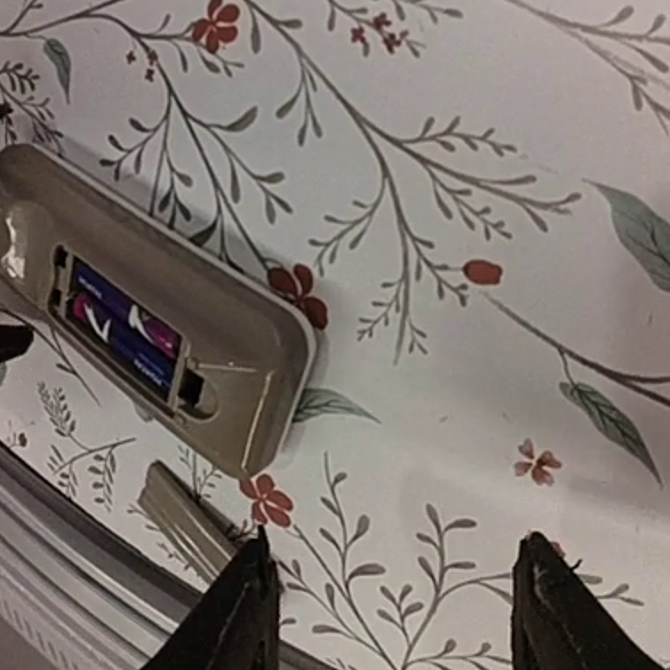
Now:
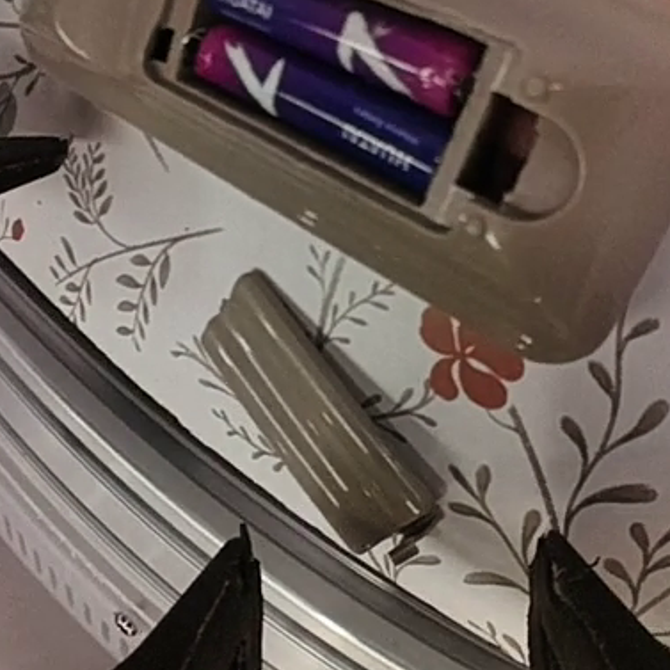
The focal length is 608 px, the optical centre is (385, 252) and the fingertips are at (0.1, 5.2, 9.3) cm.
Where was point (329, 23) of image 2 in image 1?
[125, 307]
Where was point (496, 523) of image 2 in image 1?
[313, 593]
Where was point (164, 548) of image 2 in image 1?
[149, 637]
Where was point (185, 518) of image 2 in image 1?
[158, 614]
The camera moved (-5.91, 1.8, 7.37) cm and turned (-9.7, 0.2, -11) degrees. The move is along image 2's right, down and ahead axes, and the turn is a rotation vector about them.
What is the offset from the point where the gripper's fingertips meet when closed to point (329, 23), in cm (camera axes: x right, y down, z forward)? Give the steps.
Same point in image 1: (125, 307)
Lens distortion: too large to triangulate
Depth ~ 7.5 cm
Right of the camera = (x - centre x) * depth / focal length = (329 - 385) * 7.5 / 608 = -0.7 cm
Down from the camera = (y - centre y) * depth / focal length = (23 - 252) * 7.5 / 608 = -2.8 cm
Offset = (right, down, depth) - fingertips = (-0.7, -2.8, 7.5) - (0.1, 5.2, 9.3) = (-0.8, -8.0, -1.8) cm
Between the fingers? no
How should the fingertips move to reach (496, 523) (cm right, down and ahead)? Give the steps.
Same point in image 1: (313, 593)
Lens distortion: too large to triangulate
Depth ~ 10.3 cm
Right of the camera ~ 2.1 cm
Down from the camera ~ 5.0 cm
Offset = (right, down, depth) - fingertips = (2.1, 5.0, 10.3) - (0.1, 5.2, 9.3) = (2.0, -0.2, 1.0) cm
Between the fingers? maybe
